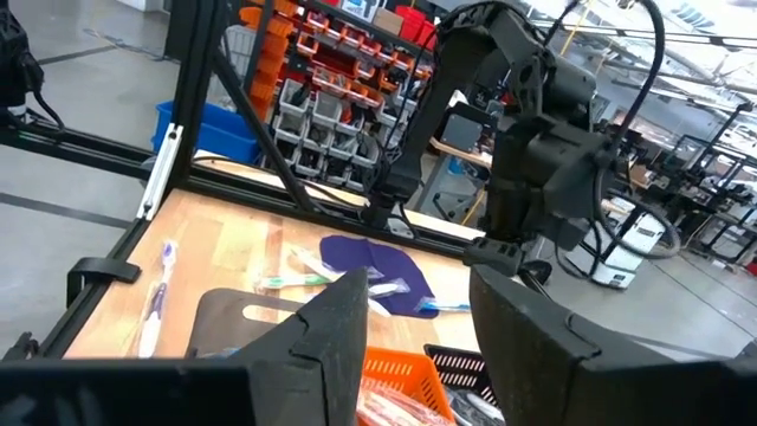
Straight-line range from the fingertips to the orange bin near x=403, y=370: 349 mm.
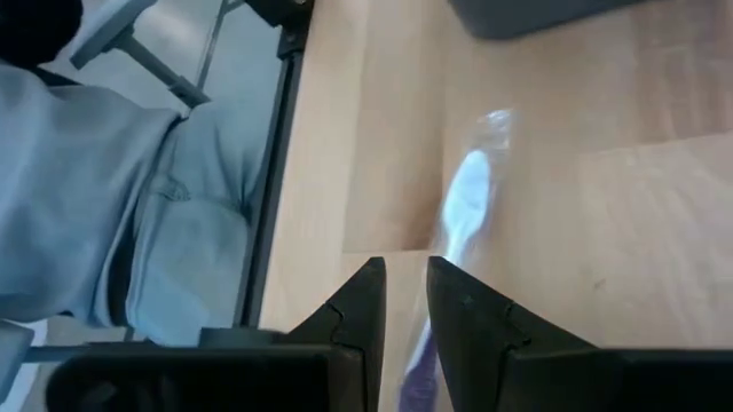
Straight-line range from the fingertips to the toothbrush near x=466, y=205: 45 mm.
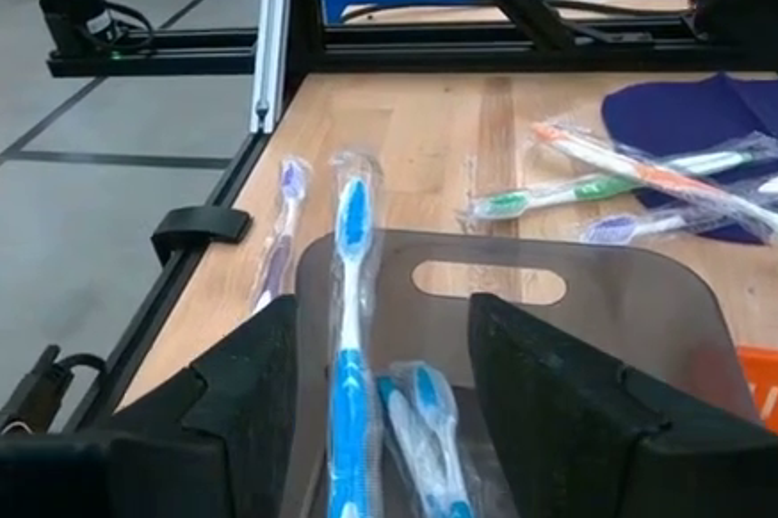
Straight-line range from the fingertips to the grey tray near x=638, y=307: 133 mm.
